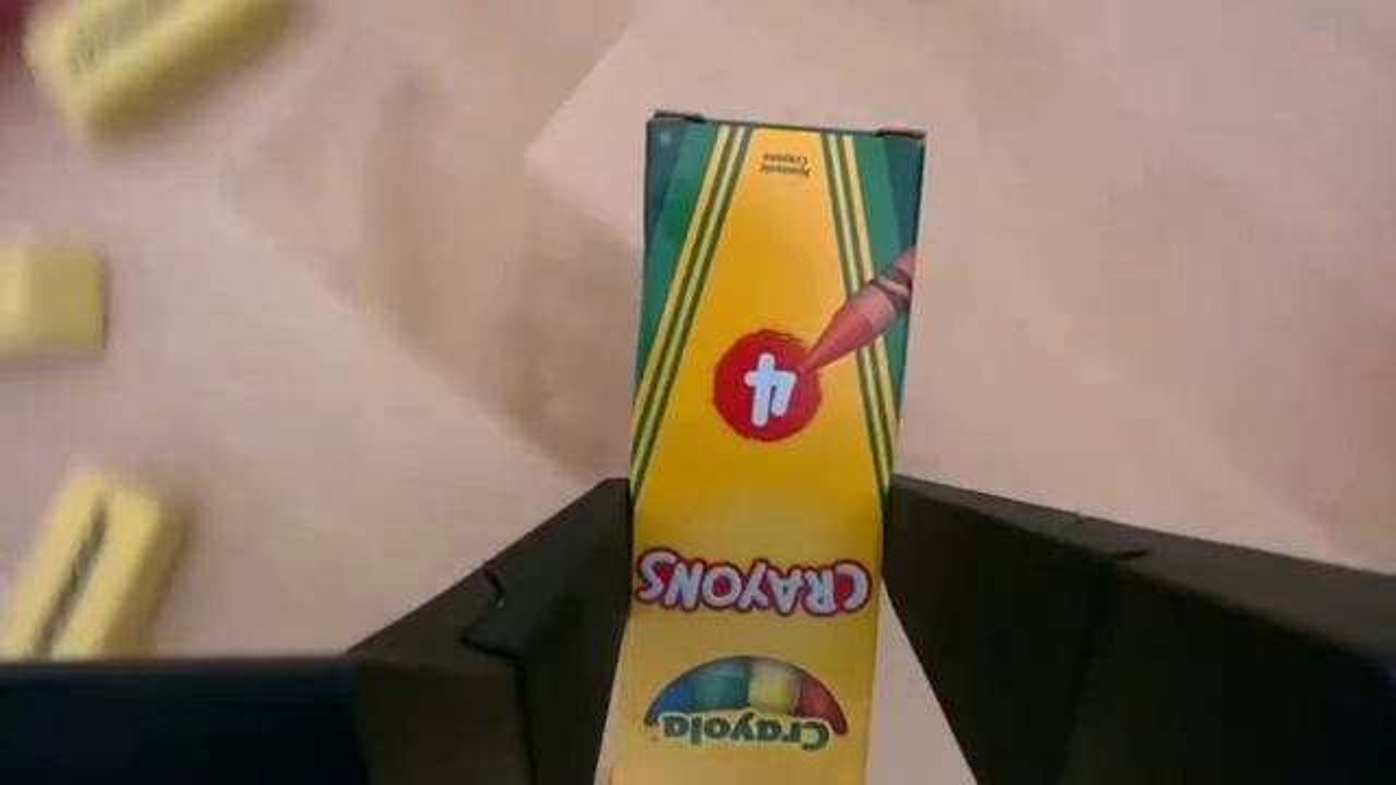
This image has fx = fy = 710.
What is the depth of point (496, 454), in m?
0.154
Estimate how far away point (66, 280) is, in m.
0.149
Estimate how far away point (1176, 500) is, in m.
0.154
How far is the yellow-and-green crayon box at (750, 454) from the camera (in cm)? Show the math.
Real size ≈ 3.4 cm
Edges: (633, 448), (890, 462)
Size in pixels = √((890 - 633)² + (462 - 448)²) = 257 px
Depth = focal length × real size / size in pixels = 710 × 3.4 / 257 = 9.4 cm
